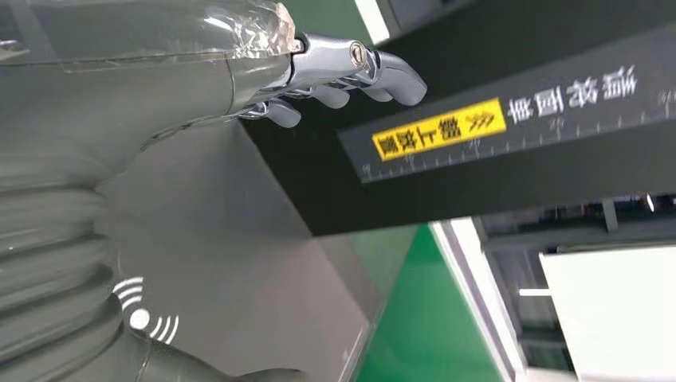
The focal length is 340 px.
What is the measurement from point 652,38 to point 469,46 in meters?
0.085

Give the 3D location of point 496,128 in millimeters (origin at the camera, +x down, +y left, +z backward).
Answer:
(-43, -102, -223)

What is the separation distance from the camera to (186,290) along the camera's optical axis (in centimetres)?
25.1

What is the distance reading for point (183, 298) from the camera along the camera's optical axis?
0.815 feet

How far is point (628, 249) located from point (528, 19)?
3386 millimetres

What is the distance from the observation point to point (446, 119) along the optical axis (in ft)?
0.770

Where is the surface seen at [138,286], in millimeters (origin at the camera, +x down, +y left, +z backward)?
(62, 134, -225)

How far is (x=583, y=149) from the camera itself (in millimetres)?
207

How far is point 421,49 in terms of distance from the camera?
21.8cm

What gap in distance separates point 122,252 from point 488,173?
0.254 meters

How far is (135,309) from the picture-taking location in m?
0.222

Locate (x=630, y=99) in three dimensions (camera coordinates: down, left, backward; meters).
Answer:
(-0.051, -0.157, -0.184)

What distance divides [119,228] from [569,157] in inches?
11.50

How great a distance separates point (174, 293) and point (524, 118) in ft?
0.864

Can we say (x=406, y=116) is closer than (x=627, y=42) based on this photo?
No

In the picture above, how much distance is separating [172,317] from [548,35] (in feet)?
0.965

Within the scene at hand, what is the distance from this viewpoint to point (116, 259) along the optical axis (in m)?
0.218

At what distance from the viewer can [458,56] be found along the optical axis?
0.688ft

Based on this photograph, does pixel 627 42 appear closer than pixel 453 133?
Yes

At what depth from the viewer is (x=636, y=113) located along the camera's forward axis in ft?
0.609
